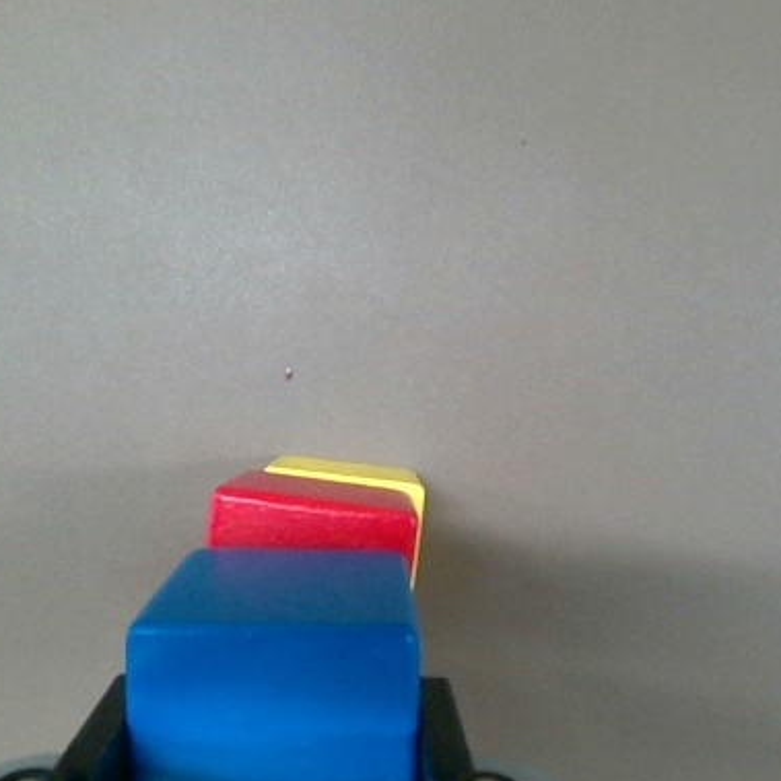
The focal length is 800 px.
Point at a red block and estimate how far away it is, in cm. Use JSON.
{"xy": [262, 510], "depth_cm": 18.2}
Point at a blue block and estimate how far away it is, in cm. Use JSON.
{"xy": [273, 656], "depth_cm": 13.1}
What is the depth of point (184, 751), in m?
0.132
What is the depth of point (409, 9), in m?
0.274
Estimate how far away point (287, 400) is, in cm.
28.2
